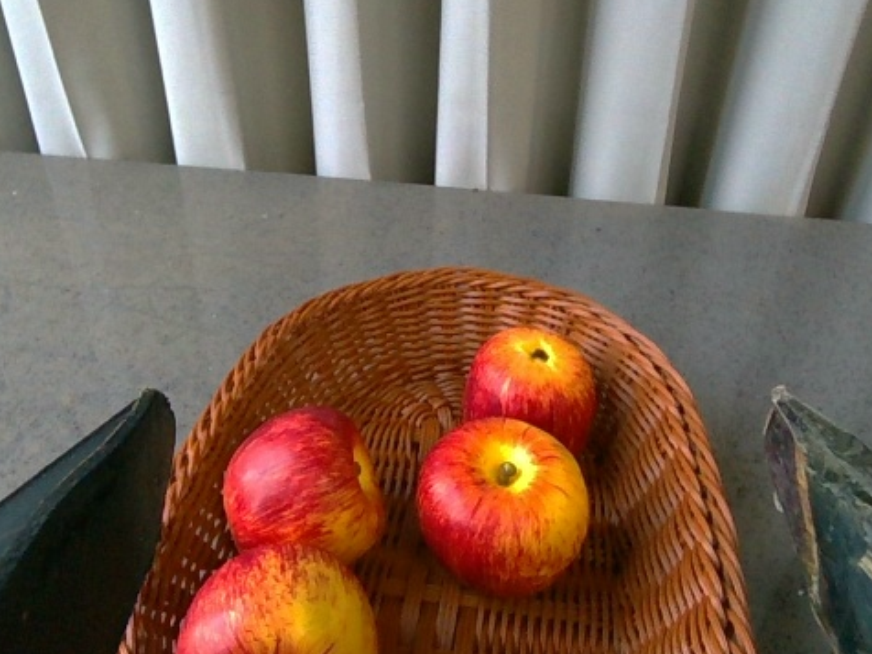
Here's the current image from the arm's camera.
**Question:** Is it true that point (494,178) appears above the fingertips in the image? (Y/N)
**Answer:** Y

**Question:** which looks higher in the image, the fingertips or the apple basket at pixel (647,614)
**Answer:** the fingertips

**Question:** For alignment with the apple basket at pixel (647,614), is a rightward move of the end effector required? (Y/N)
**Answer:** Y

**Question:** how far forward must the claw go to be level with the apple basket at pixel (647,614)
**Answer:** approx. 0.113 meters

